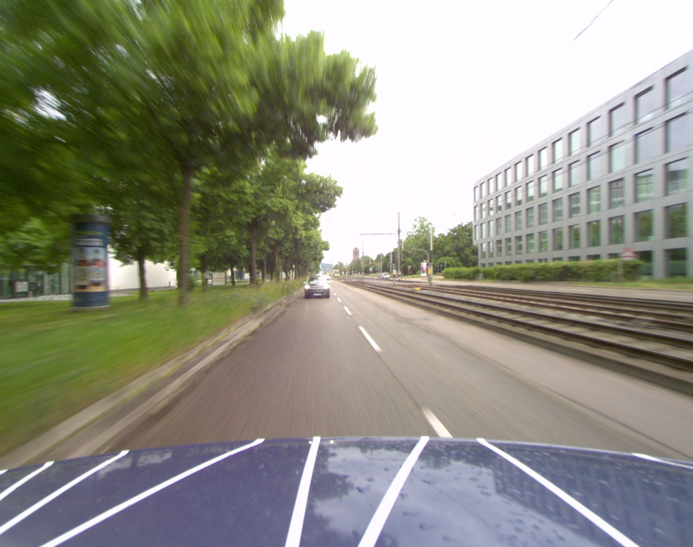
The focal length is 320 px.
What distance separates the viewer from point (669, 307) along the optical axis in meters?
13.6

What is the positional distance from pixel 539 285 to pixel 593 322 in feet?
83.6

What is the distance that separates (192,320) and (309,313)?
644 cm

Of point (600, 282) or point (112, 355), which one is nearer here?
point (112, 355)

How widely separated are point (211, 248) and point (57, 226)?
12.4m

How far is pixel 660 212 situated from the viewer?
29406 millimetres

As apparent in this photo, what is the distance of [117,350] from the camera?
4.16 meters

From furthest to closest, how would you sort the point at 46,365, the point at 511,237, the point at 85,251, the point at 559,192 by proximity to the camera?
the point at 511,237 → the point at 559,192 → the point at 85,251 → the point at 46,365

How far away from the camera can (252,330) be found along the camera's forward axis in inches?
368

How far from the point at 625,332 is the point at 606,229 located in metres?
31.7

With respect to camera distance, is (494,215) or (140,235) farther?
(494,215)

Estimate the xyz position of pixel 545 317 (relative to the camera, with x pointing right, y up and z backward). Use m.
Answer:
(6.68, -1.51, -11.59)

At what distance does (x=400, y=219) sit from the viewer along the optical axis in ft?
162

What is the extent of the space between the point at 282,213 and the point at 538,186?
131ft

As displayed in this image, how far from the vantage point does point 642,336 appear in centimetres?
822

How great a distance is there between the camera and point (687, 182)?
89.6 ft

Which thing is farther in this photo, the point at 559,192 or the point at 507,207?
the point at 507,207

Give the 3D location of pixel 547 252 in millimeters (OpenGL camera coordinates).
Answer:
(24859, 2537, -42770)

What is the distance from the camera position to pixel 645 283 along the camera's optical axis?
25.2 metres

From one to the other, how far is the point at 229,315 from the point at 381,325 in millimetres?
4704

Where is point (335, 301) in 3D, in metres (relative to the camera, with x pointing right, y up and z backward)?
(-0.76, -1.71, -19.13)

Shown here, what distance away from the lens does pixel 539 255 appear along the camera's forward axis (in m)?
44.4

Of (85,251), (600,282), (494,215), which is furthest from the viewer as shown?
(494,215)
